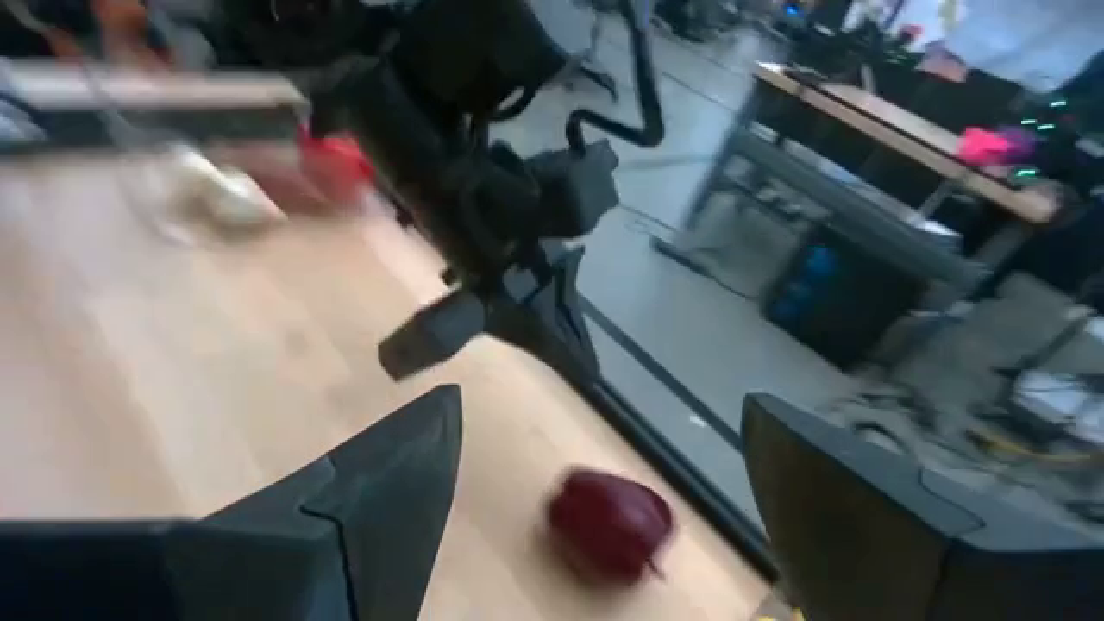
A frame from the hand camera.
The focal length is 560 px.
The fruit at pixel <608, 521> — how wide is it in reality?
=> Around 7.6 centimeters across.
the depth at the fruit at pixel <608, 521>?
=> Its depth is about 35.5 centimeters.
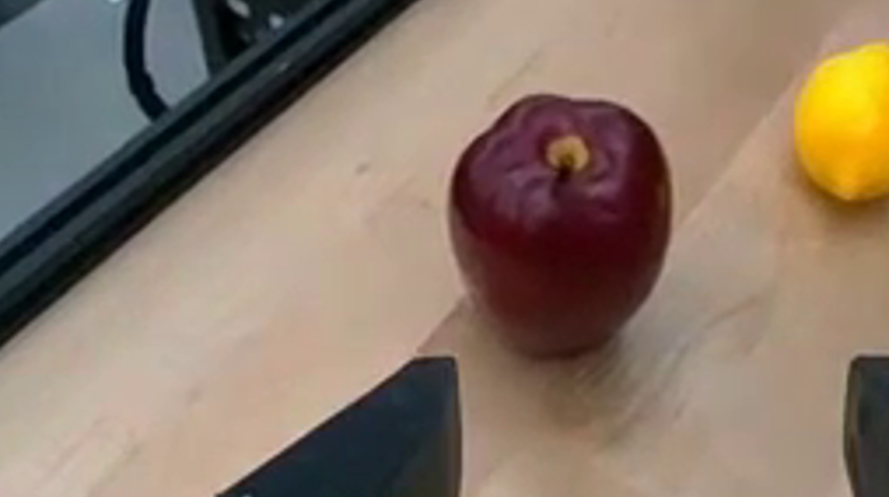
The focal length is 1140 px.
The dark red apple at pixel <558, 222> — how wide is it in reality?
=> Around 6.7 centimeters across.
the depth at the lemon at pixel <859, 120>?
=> Its depth is about 41.4 centimeters.
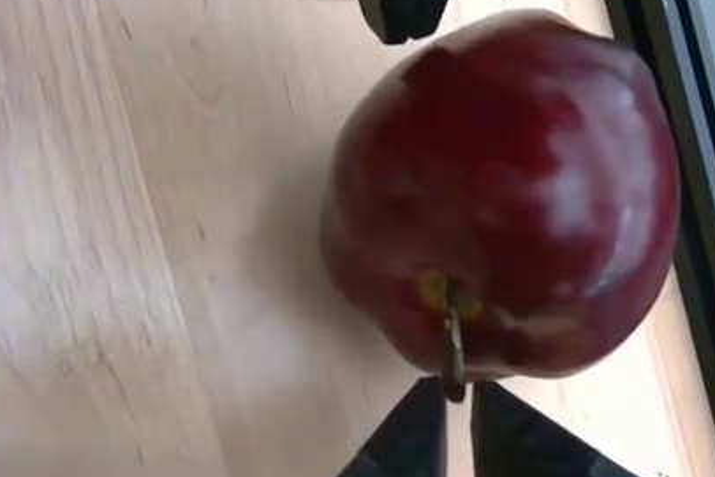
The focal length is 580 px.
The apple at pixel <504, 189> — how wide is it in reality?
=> Around 7.0 centimeters across.
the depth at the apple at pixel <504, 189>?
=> Its depth is about 9.1 centimeters.
